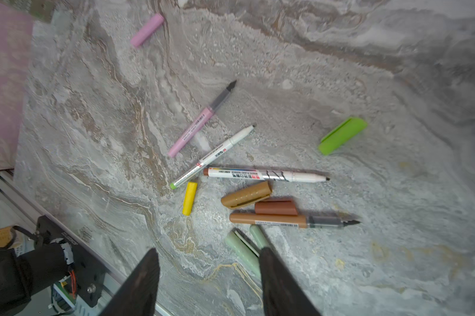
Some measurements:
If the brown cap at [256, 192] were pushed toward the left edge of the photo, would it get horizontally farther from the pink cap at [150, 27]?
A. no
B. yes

A.

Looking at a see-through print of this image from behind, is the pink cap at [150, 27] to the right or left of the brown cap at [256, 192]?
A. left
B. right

B.

